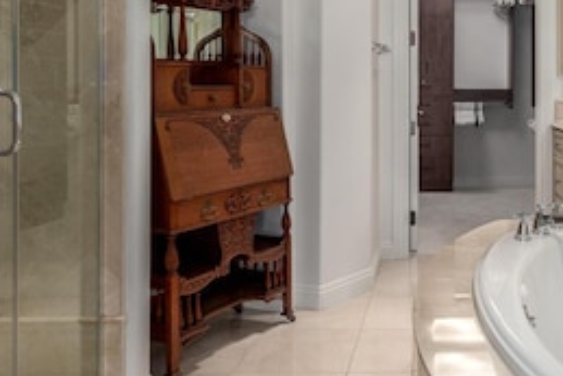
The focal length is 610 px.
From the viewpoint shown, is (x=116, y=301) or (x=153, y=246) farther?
(x=153, y=246)

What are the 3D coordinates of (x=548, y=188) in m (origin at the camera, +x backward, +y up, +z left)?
(-3.43, -0.01, -1.58)

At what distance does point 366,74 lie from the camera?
310 cm

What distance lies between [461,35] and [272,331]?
4.09 m

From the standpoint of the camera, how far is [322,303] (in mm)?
3067

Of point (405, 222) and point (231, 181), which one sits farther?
point (405, 222)

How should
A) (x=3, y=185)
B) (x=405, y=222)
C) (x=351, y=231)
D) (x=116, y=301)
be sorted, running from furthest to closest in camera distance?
(x=405, y=222) > (x=351, y=231) > (x=116, y=301) > (x=3, y=185)

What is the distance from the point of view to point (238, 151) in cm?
257

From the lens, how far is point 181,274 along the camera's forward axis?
2480 mm

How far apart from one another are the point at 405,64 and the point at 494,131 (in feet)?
9.06

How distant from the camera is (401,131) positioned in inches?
143

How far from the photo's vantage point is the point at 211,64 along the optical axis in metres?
2.67

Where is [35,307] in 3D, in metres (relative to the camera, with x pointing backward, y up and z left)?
(-1.97, -0.31, 0.64)

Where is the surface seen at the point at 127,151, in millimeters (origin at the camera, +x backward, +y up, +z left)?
(-2121, 132, 460)

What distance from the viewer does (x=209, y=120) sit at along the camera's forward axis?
2468 mm

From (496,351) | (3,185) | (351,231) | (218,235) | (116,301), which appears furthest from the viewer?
(351,231)

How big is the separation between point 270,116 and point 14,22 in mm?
1178

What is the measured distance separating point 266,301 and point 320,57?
44.2 inches

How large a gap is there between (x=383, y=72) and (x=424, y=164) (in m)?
2.48

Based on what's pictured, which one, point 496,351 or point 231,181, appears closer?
point 496,351

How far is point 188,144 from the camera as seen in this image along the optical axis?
2373 millimetres

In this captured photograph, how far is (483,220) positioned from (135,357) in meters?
3.20

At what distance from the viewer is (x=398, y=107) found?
359 centimetres
